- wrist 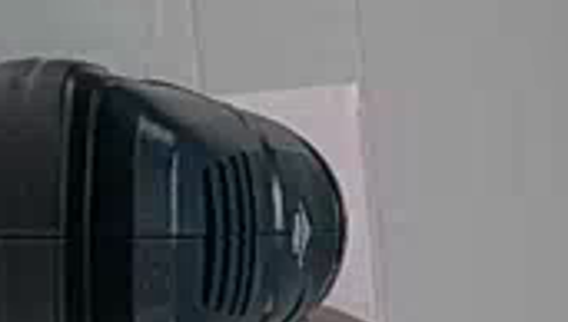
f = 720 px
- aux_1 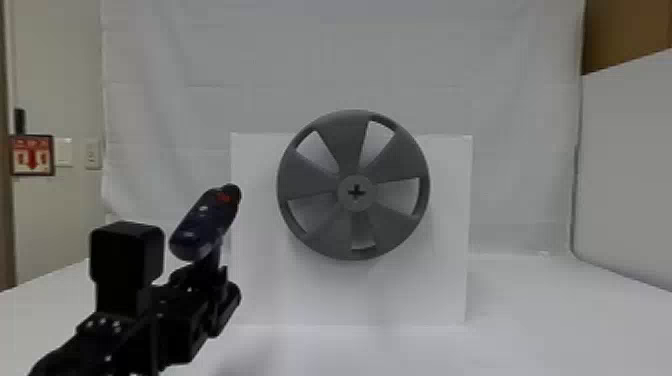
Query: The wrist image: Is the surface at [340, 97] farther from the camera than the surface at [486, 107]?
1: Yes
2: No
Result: 2
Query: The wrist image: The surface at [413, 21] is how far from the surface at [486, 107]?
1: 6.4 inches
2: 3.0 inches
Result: 1
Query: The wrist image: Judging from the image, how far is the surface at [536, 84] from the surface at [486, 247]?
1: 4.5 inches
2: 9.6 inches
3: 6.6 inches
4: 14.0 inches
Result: 2
